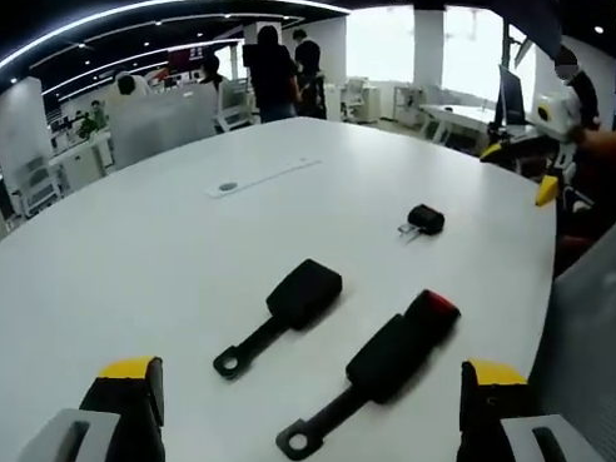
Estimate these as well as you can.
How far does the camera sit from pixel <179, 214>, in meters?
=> about 0.440 meters
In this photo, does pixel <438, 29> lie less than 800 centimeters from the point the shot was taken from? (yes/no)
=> yes
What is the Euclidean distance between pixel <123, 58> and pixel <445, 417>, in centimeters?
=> about 744.1 centimeters
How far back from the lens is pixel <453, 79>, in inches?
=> about 134.0 inches
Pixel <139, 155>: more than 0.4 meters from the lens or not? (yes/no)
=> yes
